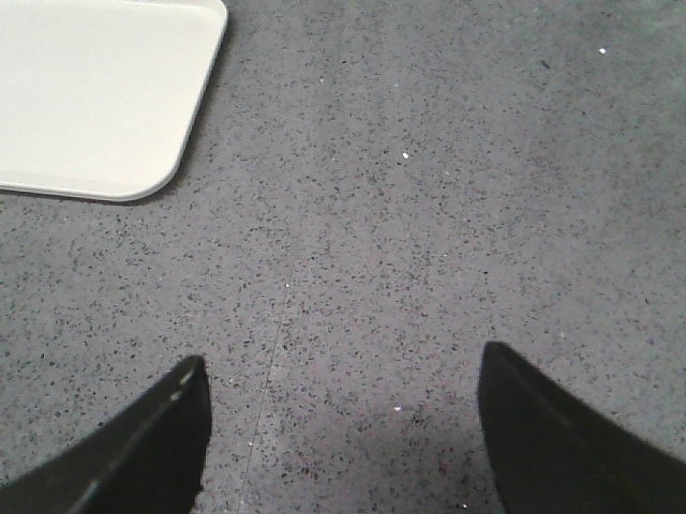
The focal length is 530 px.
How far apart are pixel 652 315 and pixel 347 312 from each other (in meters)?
0.18

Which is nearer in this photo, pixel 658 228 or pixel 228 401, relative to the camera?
pixel 228 401

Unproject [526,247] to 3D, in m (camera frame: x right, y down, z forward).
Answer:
(0.119, 0.002, 0.337)

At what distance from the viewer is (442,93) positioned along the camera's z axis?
41.0 cm

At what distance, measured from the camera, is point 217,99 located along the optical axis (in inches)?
15.96

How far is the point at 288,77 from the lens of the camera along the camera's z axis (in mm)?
419

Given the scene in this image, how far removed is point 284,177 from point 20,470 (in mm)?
224

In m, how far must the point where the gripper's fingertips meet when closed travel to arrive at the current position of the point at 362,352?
0.18

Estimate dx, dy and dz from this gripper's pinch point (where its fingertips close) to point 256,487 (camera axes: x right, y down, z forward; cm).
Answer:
(-4.4, 8.8, 14.6)

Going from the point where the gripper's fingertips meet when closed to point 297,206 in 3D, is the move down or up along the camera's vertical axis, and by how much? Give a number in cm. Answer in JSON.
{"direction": "up", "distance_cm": 5.8}

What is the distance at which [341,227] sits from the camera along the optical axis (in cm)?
34.4

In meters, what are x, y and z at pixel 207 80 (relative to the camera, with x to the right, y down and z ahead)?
(-0.101, -0.125, 0.404)

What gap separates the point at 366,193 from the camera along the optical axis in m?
0.36

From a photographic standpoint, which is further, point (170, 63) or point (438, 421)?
point (170, 63)

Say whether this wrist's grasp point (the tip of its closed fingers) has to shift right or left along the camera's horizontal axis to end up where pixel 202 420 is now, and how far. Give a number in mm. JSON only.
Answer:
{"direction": "left", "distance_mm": 30}

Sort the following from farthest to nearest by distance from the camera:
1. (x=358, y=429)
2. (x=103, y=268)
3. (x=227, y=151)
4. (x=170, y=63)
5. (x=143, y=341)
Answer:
1. (x=170, y=63)
2. (x=227, y=151)
3. (x=103, y=268)
4. (x=143, y=341)
5. (x=358, y=429)

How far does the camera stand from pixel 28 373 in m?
0.29

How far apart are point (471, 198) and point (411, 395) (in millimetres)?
142

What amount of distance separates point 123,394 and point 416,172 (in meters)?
0.23

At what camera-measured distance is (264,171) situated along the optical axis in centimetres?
36.8

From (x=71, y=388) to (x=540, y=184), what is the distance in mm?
316

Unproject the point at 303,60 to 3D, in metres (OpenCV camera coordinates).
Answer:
(-0.029, -0.149, 0.430)

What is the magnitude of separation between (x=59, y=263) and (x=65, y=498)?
298 mm

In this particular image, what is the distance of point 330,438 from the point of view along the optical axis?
10.83 inches

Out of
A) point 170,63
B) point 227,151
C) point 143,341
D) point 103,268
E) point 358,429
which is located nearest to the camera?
point 358,429

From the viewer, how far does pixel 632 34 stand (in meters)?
0.45

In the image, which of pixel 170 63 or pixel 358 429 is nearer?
pixel 358 429
